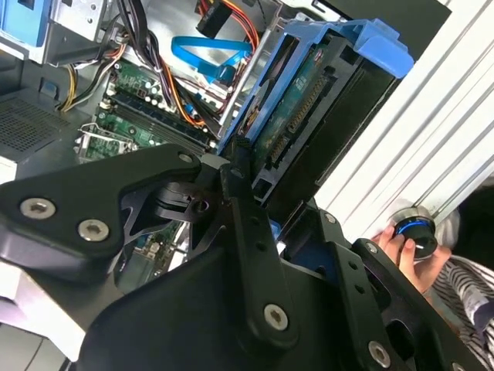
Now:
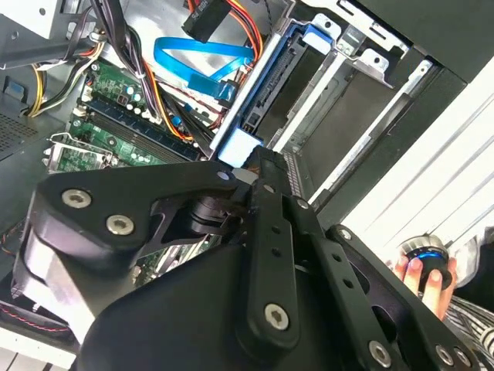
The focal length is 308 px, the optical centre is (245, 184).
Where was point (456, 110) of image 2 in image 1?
[432, 91]
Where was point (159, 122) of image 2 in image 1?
[173, 111]
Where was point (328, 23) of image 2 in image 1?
[306, 19]
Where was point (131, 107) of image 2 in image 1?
[149, 99]
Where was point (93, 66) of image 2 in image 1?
[115, 65]
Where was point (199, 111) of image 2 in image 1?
[207, 101]
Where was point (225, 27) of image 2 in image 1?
[228, 27]
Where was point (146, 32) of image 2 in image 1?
[162, 34]
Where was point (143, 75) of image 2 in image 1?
[160, 69]
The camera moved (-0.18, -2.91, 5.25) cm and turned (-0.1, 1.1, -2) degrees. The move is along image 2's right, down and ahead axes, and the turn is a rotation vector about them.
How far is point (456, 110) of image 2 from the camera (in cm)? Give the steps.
Same point in image 1: (432, 91)
Lens distortion: small
Corrected for the turn = (432, 91) rotated by (0.1, -1.1, 2) degrees = (427, 98)
Shift in x = 427 - 456 = -29 px
Pixels from centre = 427 - 245 = 182 px
Depth = (focal length * move right - pixels from centre * move ahead) / shift = (308 * (-0.18) - 182 * 5.25) / (-29) = (-55.44 - 955.5) / (-29) = -1010.94 / (-29) = 34.9 cm
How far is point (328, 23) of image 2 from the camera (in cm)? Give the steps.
Same point in image 1: (306, 19)
Lens distortion: small
Corrected for the turn = (306, 19) rotated by (0.1, -1.1, 2) degrees = (306, 21)
Shift in x = 306 - 328 = -22 px
Pixels from centre = 306 - 245 = 61 px
Depth = (focal length * move right - pixels from centre * move ahead) / shift = (308 * (-0.18) - 61 * 5.25) / (-22) = (-55.44 - 320.25) / (-22) = -375.69 / (-22) = 17.1 cm
